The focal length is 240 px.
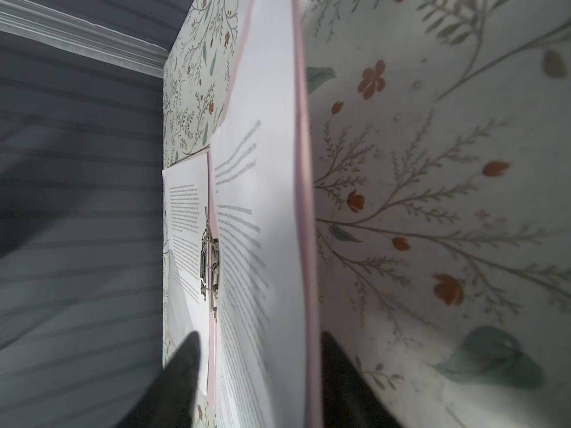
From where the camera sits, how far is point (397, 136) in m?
0.12

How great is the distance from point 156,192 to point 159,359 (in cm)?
38.8

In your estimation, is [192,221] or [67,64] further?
[67,64]

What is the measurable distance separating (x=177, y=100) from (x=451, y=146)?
449 mm

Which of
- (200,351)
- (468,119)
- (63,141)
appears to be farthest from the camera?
(63,141)

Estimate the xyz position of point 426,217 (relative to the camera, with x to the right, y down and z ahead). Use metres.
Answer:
(0.061, 0.001, 0.112)

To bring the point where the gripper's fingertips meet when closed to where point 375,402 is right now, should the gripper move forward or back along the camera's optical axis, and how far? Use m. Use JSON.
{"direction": "back", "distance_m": 0.029}

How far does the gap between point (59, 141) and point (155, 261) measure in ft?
1.01

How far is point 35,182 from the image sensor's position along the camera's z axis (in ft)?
1.36

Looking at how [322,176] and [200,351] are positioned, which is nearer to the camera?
[200,351]

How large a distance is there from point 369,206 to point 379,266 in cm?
2.9

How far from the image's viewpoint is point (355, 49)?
0.14m

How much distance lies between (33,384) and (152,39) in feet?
2.33

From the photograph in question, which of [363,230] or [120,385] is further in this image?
[120,385]

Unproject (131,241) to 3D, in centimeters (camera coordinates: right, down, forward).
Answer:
(-35.9, 5.9, 52.5)

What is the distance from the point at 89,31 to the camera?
0.45 m

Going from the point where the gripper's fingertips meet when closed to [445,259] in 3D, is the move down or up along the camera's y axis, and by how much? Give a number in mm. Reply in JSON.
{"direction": "up", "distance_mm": 31}

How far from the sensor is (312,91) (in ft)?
0.54

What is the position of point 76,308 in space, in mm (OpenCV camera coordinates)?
(-439, 186, 463)

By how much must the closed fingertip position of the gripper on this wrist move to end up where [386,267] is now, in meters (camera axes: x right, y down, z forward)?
(0.061, -0.024, 0.031)

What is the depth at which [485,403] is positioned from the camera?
0.10 m

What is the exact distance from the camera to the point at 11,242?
1.303 feet

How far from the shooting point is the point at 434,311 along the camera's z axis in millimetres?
111

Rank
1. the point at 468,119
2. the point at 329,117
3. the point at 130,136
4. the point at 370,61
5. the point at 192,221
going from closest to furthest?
the point at 468,119 → the point at 370,61 → the point at 329,117 → the point at 192,221 → the point at 130,136

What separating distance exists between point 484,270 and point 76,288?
0.64m

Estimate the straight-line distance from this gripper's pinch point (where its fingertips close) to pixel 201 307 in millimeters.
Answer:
263

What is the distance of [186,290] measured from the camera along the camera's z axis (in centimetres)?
37.6
